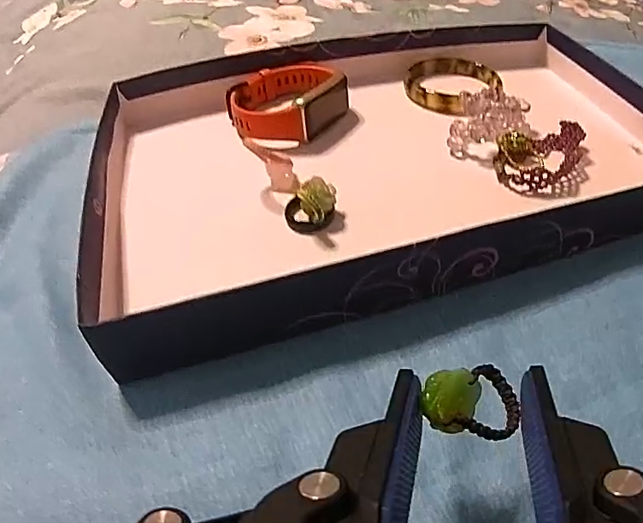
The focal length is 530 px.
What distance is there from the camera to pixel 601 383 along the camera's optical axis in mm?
161

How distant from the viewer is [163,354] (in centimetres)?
17.5

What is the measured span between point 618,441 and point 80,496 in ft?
0.585

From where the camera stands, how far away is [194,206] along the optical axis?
9.65 inches

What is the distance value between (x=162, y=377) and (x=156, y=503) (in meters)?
0.047

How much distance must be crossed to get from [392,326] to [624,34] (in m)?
0.685

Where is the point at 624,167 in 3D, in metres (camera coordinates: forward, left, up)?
(0.248, -0.162, 0.052)

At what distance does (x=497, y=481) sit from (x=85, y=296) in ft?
0.481

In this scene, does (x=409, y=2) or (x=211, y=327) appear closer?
(x=211, y=327)

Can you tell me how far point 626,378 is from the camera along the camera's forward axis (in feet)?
0.526

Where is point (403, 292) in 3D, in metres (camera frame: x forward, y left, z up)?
(0.188, -0.029, -0.011)

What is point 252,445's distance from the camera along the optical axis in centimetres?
16.0

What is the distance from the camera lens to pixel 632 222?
20.3 cm

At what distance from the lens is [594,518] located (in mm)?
67

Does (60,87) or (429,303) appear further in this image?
(60,87)

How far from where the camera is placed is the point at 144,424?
6.59 inches

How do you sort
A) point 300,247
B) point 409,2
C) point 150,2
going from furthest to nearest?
point 409,2 > point 150,2 > point 300,247

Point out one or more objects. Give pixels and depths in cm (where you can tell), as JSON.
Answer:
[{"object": "tray", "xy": [256, 315], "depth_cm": 17.5}, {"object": "green bead ring", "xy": [449, 398]}]
